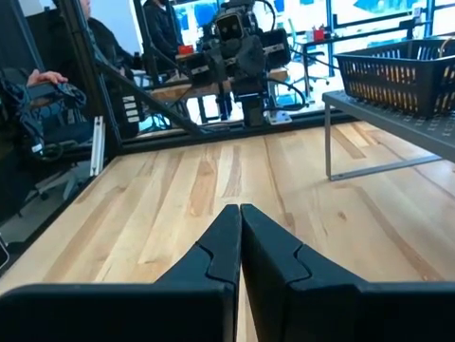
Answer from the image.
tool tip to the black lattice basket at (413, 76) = 25.0 centimetres
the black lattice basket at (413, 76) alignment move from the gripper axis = right 16.4 centimetres, then up 3.7 centimetres
